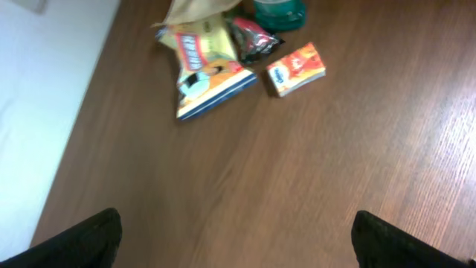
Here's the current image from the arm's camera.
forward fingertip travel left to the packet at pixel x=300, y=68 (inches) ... 11.6
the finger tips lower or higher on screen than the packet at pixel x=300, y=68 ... lower
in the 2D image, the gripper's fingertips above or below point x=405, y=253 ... above
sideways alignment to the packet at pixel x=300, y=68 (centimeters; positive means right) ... +9.3
